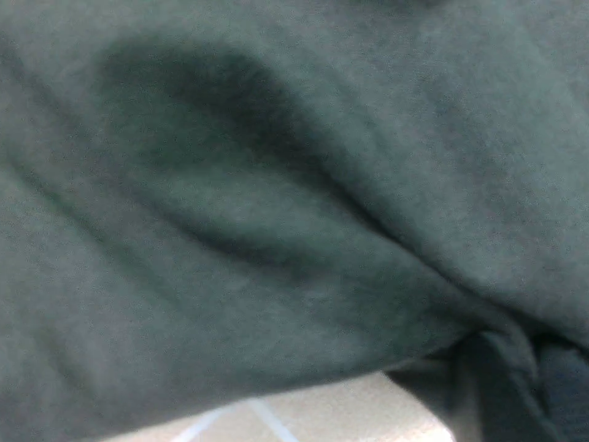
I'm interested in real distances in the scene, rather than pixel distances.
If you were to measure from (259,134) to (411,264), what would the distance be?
0.135 feet

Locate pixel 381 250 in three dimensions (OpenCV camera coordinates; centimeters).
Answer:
(1.8, 0.6, 11.4)

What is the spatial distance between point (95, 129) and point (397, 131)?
61 millimetres

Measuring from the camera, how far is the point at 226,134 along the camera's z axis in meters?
0.115

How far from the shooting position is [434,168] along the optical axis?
0.365 feet

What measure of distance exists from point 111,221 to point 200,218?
2.0 cm

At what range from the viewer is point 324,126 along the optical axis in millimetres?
111

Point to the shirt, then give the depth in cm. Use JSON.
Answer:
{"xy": [270, 183], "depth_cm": 11.6}

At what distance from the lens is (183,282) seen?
11.8 cm

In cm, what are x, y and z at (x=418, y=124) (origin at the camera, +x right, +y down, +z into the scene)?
(2.5, -1.9, 11.1)

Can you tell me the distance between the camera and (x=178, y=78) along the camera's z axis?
0.111 metres

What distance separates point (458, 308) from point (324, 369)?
0.031m

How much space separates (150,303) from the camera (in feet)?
0.391

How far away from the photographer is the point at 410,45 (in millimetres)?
110

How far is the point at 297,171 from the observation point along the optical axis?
11.6 centimetres
